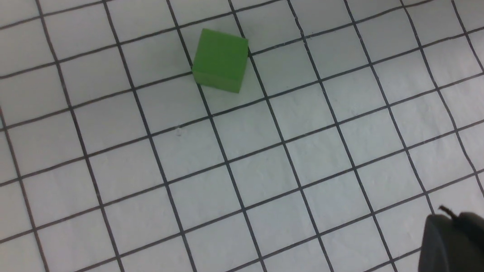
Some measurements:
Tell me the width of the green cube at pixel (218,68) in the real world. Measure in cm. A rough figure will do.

About 4 centimetres

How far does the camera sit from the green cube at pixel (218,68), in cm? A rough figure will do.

About 30 centimetres

